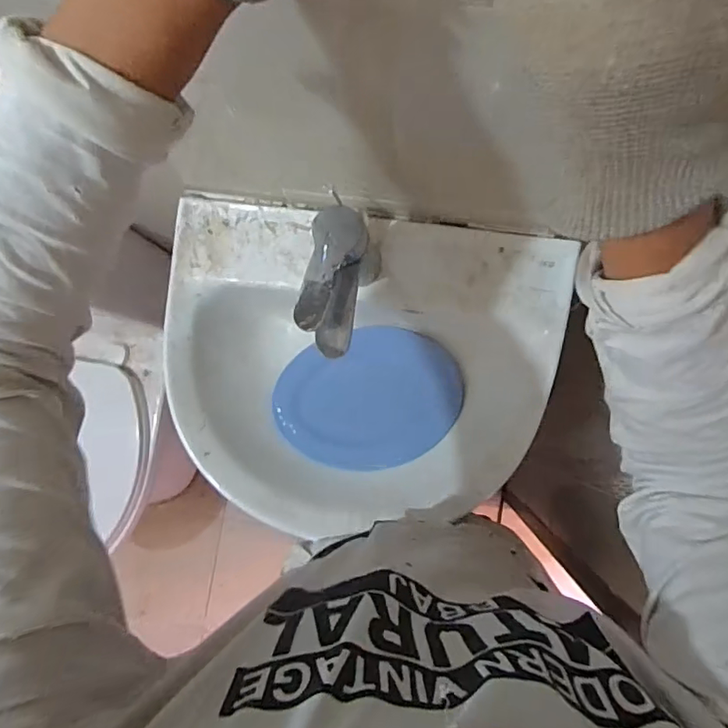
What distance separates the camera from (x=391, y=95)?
22.60 inches

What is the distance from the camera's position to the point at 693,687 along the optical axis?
0.874 ft

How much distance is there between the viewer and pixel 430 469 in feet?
2.225

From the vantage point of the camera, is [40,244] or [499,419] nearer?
[40,244]

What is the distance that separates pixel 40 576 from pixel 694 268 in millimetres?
304

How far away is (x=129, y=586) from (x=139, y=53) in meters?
1.394

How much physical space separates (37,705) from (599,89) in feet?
0.978

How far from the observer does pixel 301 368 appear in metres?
0.762

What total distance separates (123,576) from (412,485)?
3.251 feet

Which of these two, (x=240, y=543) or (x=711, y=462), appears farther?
(x=240, y=543)

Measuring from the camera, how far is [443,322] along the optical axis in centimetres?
69.0

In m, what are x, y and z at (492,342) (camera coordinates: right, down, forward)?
(0.153, -0.025, 0.641)

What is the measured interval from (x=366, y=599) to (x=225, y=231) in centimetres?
49.2

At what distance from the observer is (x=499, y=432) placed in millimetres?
639

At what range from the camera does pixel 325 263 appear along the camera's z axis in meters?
0.493

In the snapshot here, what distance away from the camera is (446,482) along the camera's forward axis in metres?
0.660

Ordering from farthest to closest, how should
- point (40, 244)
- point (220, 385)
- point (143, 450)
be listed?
point (143, 450) → point (220, 385) → point (40, 244)

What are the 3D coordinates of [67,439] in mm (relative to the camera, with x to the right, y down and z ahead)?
(-150, 38, 273)

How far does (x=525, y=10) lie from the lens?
0.181 metres

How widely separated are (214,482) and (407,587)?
1.166 ft

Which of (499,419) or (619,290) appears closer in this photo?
(619,290)

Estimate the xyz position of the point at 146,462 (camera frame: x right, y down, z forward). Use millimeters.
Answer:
(-434, 196, 1078)

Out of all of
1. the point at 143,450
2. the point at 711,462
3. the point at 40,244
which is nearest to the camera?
the point at 40,244
